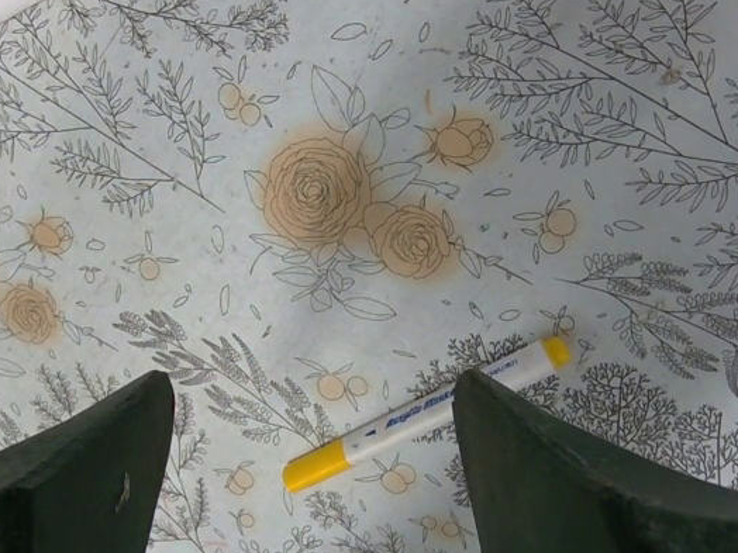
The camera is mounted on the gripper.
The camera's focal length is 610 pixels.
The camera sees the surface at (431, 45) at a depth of 21.6 cm.
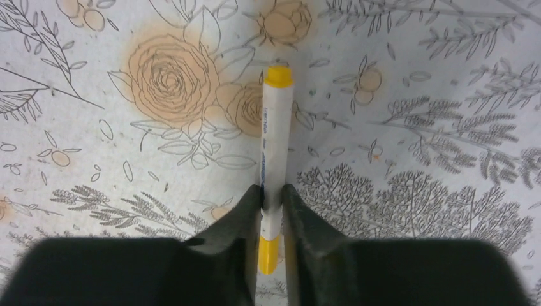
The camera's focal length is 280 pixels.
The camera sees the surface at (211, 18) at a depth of 11.2 cm.
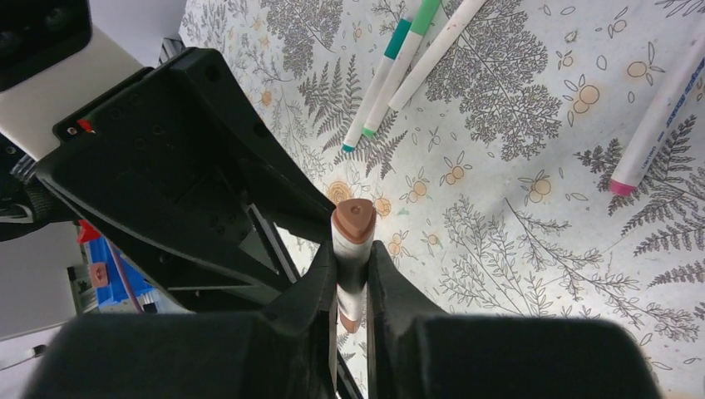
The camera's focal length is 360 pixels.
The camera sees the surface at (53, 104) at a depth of 13.7 cm.
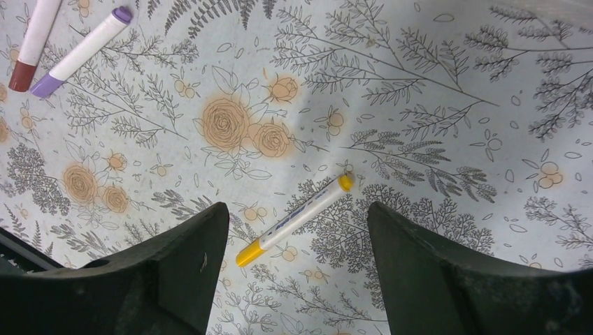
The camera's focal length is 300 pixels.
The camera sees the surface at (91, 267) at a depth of 7.3 cm.
